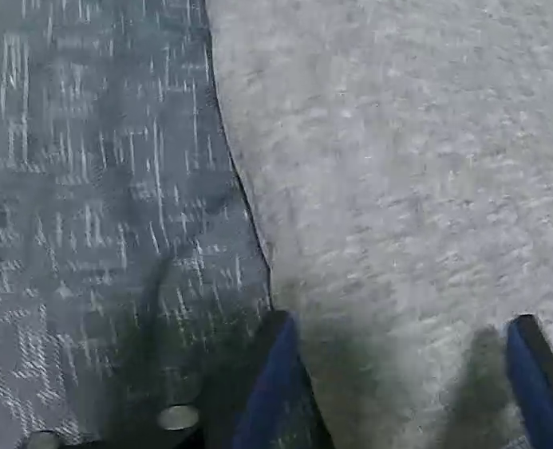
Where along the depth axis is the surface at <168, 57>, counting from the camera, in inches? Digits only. 7.3
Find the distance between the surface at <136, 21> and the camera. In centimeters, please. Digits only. 18.6
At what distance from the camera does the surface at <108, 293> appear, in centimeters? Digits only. 15.5
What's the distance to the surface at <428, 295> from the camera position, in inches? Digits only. 5.9
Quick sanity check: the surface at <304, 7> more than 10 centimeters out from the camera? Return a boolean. True
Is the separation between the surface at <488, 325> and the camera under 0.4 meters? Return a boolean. True
